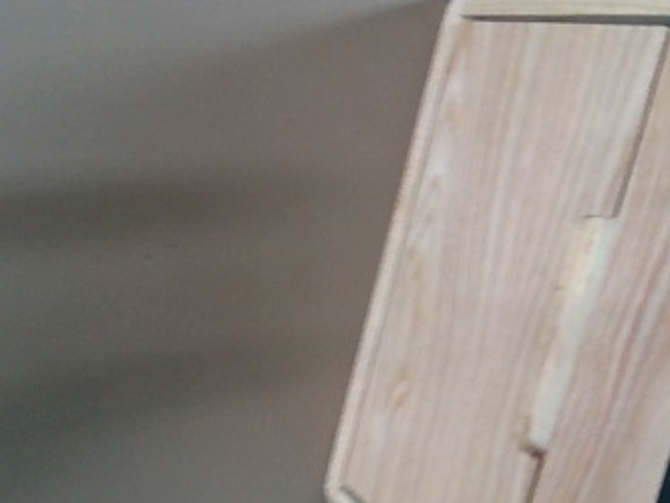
| more remote of pixel [349, 43] and pixel [612, 228] | pixel [349, 43] |
| distance from camera to pixel [324, 69] | 17.7 inches |
| depth at pixel [133, 286] | 16.5 inches |
